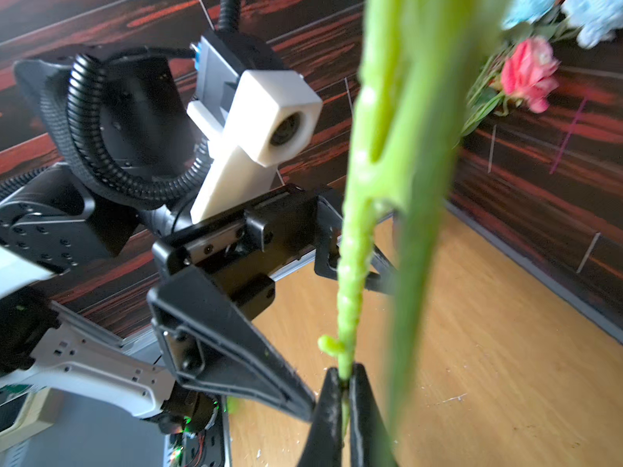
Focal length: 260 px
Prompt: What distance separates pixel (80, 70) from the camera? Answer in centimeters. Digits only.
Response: 12.6

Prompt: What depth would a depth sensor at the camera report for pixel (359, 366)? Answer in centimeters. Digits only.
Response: 9.0

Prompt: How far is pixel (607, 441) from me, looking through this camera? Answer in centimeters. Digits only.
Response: 33.9

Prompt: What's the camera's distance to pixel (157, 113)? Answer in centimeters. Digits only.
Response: 16.0

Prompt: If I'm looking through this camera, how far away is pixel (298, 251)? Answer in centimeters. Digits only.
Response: 18.0

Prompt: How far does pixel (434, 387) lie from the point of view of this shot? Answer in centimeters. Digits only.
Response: 46.2

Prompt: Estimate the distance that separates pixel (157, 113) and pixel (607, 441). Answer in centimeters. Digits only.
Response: 64.9

